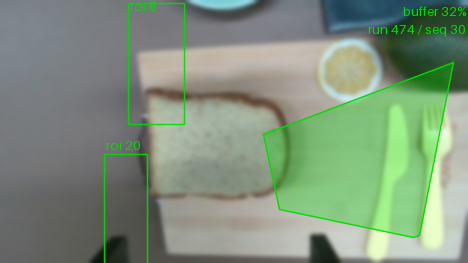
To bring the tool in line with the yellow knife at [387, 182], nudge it right.
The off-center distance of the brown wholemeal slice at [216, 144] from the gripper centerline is 1.1 cm to the left.
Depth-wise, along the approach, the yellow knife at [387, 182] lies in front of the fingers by 14.6 cm.
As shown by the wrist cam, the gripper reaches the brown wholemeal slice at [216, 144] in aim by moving up.
